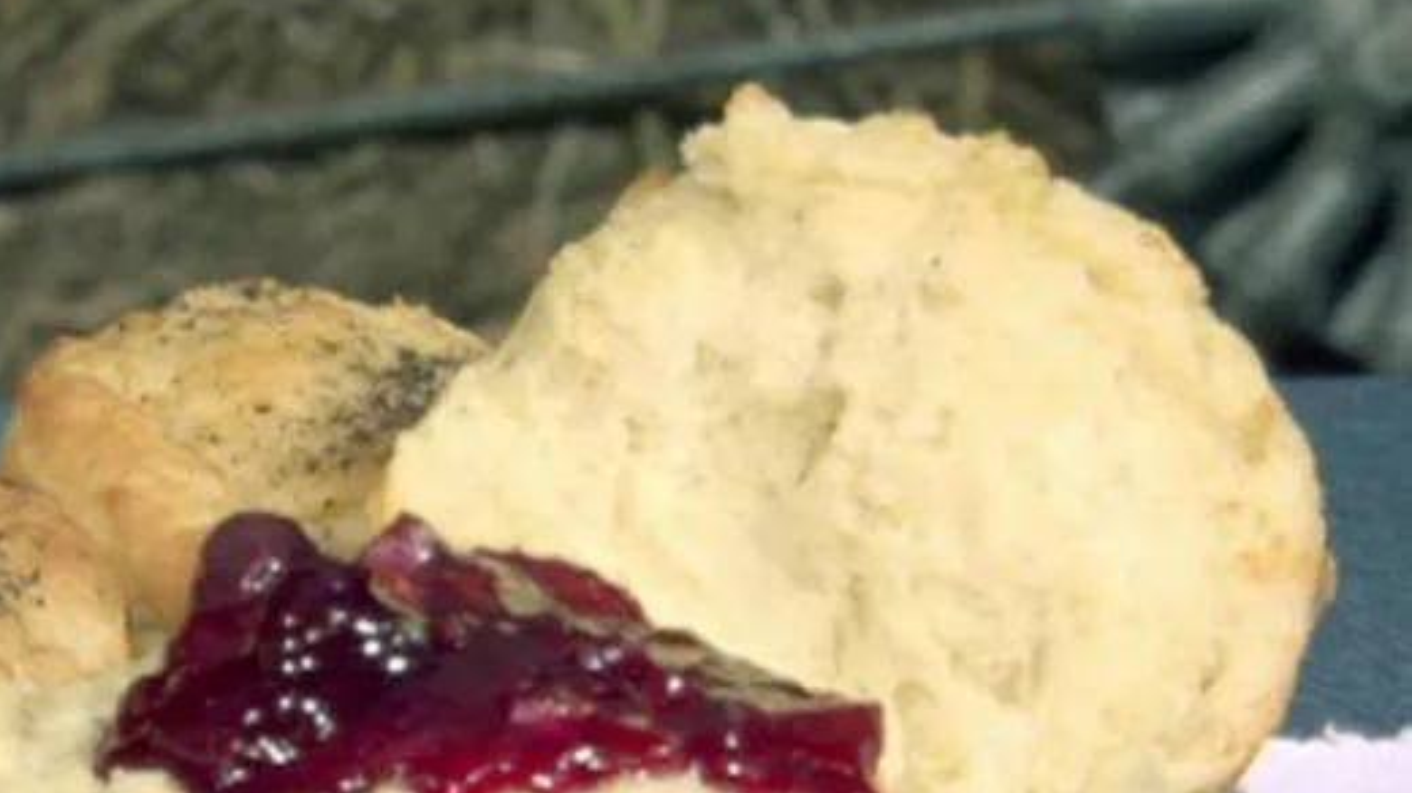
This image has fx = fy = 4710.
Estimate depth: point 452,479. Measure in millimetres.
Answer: Approximately 344 millimetres.
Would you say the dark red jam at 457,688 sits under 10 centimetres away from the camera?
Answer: no
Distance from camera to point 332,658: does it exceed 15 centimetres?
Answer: yes
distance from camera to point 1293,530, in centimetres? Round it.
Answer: It's roughly 34 centimetres from the lens.
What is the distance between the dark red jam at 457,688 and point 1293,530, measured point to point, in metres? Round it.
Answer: Around 0.07 metres, point to point.
